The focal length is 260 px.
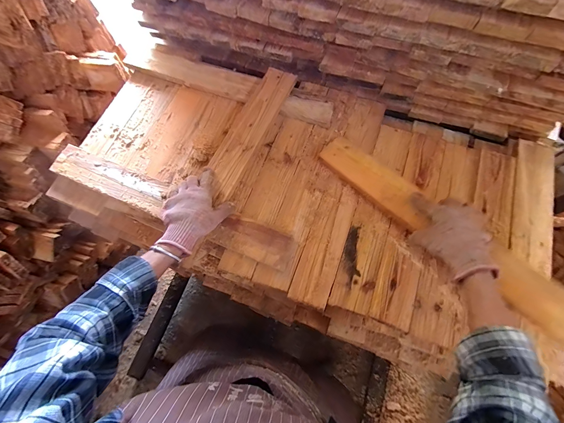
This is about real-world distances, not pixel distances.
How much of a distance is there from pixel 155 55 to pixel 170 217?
0.48m

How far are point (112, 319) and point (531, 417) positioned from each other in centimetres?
47.6

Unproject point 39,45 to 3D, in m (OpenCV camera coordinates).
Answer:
(-0.559, -0.385, 0.608)

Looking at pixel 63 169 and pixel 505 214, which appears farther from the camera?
pixel 63 169

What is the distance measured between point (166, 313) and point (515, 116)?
1315 millimetres

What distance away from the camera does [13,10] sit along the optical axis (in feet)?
1.64

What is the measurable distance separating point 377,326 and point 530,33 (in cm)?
53.4

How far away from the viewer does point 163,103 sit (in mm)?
657

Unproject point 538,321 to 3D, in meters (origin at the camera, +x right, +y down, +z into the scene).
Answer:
(0.377, 0.162, 0.386)

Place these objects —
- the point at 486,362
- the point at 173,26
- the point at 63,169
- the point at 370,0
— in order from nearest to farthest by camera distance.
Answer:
the point at 486,362 → the point at 370,0 → the point at 63,169 → the point at 173,26

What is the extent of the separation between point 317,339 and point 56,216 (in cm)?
96.2

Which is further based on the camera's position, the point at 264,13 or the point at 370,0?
the point at 264,13

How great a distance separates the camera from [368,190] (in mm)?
518

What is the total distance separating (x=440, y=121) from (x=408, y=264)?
37.0 cm

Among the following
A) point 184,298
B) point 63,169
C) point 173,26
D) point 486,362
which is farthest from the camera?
point 184,298

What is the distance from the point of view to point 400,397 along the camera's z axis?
108.7 centimetres

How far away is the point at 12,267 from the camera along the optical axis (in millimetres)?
582

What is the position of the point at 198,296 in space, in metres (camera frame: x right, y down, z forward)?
(-0.399, 0.409, 1.261)

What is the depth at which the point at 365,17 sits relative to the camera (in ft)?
1.54

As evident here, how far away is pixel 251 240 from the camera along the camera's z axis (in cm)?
50.2

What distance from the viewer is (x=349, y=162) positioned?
0.54 meters

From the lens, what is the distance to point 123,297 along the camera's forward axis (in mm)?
361
